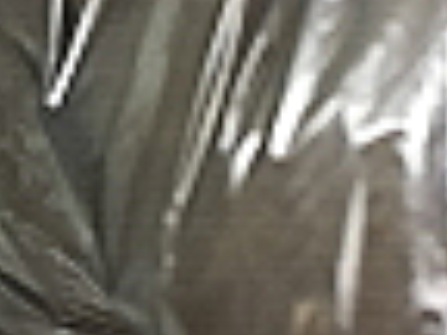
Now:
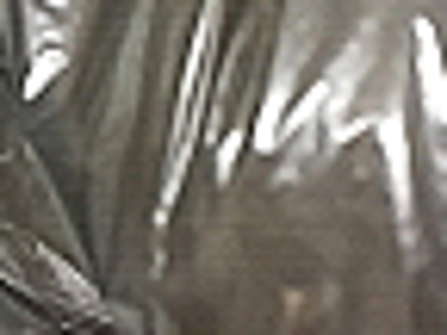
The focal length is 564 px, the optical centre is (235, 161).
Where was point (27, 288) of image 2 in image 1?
moved
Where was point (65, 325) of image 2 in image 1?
moved
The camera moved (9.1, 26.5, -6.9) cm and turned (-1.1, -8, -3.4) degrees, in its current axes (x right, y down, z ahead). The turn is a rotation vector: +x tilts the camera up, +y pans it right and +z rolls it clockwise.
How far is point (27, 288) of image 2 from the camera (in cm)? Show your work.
Match in image 1: it moved, so can't triangulate
Depth by eye ≈ 14.2 cm
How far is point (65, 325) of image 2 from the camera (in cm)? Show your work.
Match in image 1: it moved, so can't triangulate
Depth by eye ≈ 14.0 cm
